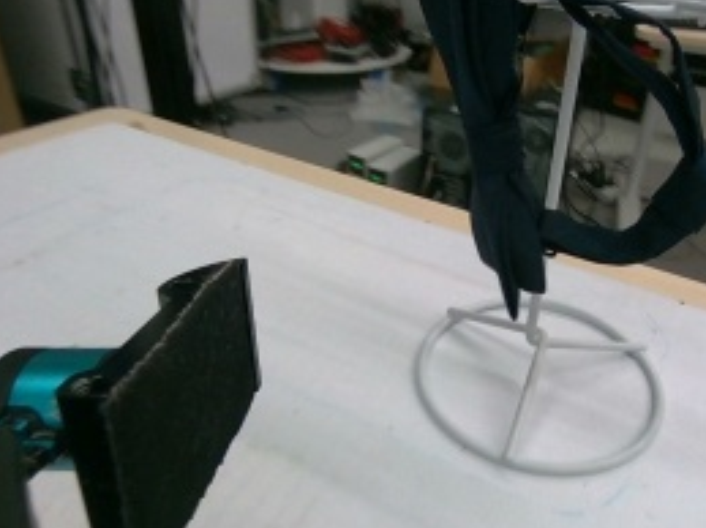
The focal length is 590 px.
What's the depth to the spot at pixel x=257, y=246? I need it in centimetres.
44.0 cm
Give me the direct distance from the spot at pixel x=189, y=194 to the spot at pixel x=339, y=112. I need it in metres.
2.126 m
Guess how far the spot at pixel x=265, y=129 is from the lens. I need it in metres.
2.407 m
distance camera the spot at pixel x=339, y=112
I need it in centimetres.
255.6 cm
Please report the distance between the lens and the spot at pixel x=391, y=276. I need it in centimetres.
40.2 cm
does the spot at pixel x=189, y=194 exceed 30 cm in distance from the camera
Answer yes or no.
Yes
